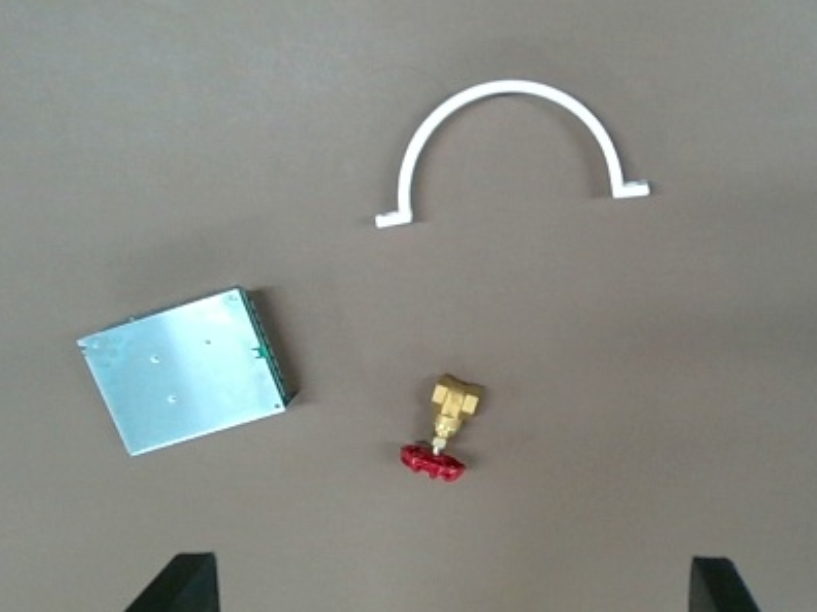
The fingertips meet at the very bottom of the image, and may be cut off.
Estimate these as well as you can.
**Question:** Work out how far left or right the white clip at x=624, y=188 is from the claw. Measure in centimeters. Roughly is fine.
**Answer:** Close to 10 cm right.

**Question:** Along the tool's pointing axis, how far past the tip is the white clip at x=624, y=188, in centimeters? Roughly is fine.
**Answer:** That'd be 42 cm.

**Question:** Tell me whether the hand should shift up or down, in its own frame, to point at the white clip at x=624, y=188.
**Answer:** It's up.

